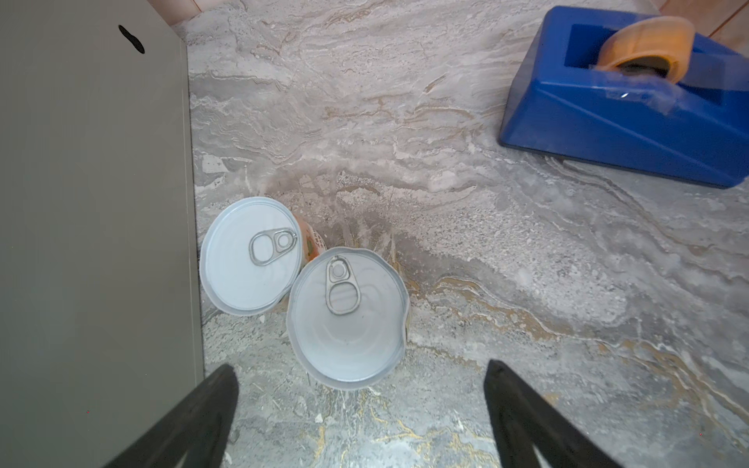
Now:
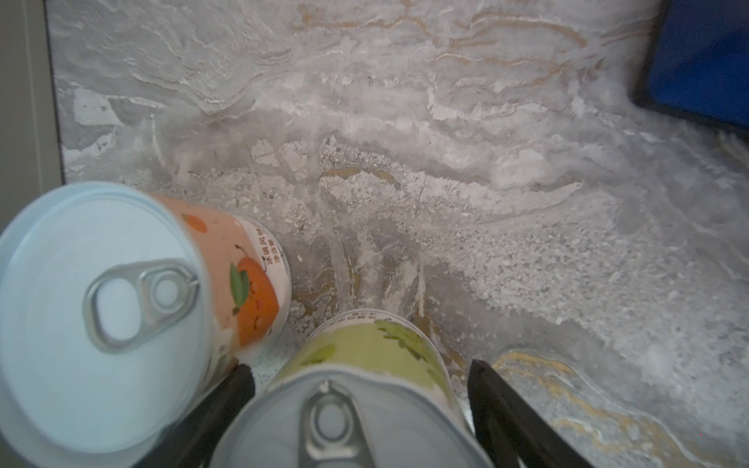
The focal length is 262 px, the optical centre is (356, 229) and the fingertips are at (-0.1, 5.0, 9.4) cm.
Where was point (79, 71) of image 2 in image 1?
[206, 146]
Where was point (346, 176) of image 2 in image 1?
[351, 190]
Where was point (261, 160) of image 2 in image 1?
[304, 185]
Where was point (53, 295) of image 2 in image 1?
[234, 242]
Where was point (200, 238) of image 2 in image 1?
[297, 219]
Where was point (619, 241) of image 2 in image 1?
[498, 215]
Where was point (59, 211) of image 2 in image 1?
[238, 209]
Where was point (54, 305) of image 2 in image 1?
[235, 247]
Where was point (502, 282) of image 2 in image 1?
[437, 240]
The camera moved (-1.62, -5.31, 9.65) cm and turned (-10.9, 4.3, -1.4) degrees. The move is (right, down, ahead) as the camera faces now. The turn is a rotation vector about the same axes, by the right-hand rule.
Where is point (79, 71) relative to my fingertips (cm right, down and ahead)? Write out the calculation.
In image 1: (206, 146)
Lens distortion: small
Without the rotation = (206, 146) rotated by (10.9, -4.3, 1.4) degrees = (167, 76)
Parallax in x = 167 - 79 = 88 px
Pixels from centre = 167 - 356 = -189 px
Depth = (focal length × move right - pixels from centre × move ahead) / parallax = (262 × (-1.62) - (-189) × 9.65) / 88 = (-424.44 - (-1823.85)) / 88 = 1399.41 / 88 = 15.9 cm
Right of the camera ≈ -16.8 cm
Down from the camera ≈ -9.0 cm
From the fingertips = (right, down, depth) - fingertips = (-16.8, -9.0, 15.9) - (-0.1, 5.0, 9.4) = (-16.7, -14.0, 6.5) cm
Between the fingers? no
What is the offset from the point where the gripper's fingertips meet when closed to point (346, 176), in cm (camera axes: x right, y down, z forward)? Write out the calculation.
In image 1: (351, 190)
Lens distortion: small
Without the rotation = (351, 190) rotated by (10.9, -4.3, 1.4) degrees = (332, 136)
Parallax in y = 136 - 176 = -40 px
Pixels from centre = 136 - 229 = -93 px
Depth = (focal length × move down - pixels from centre × move ahead) / parallax = (262 × (-5.31) - (-93) × 9.65) / (-40) = (-1391.22 - (-897.45)) / (-40) = -493.77 / (-40) = 12.3 cm
Right of the camera ≈ -0.4 cm
Down from the camera ≈ -2.3 cm
From the fingertips = (right, down, depth) - fingertips = (-0.4, -2.3, 12.3) - (-0.1, 5.0, 9.4) = (-0.3, -7.3, 2.9) cm
Between the fingers? no
